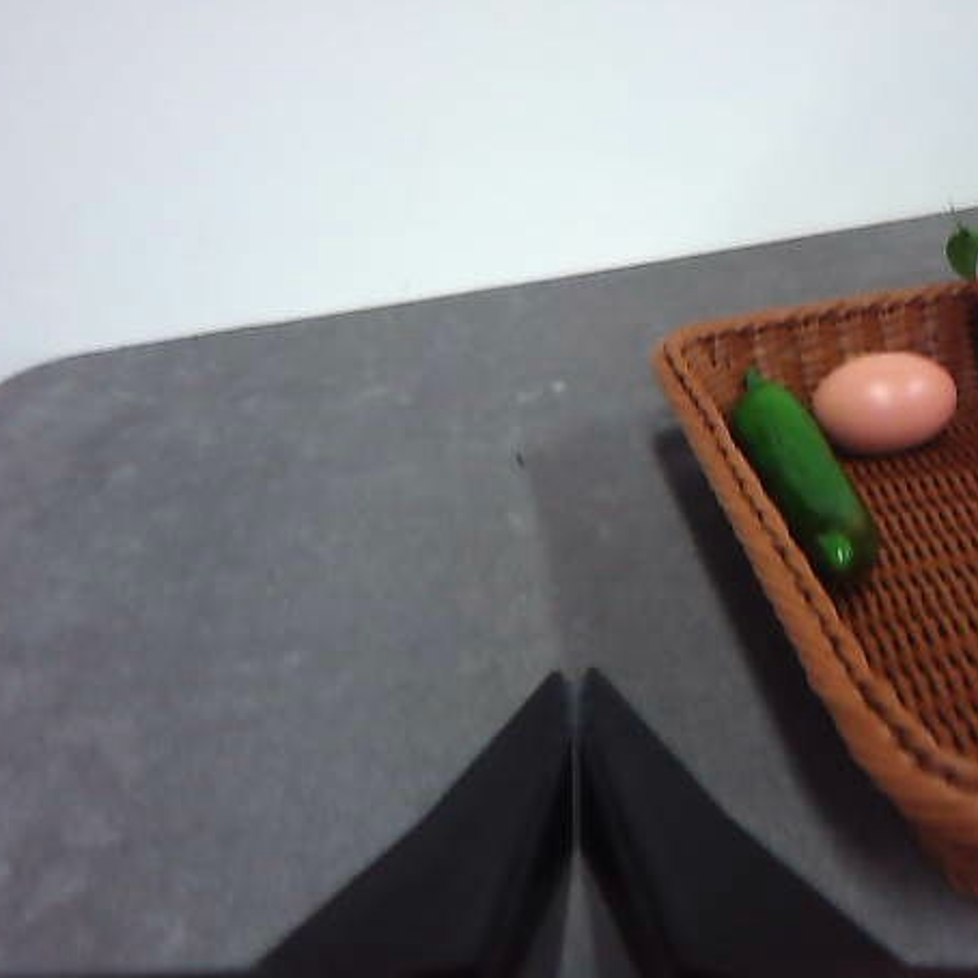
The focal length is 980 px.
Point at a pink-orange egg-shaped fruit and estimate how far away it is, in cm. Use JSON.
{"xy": [884, 401], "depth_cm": 40.4}
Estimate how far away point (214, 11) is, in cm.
62.9
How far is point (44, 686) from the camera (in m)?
0.377
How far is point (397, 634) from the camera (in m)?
0.378
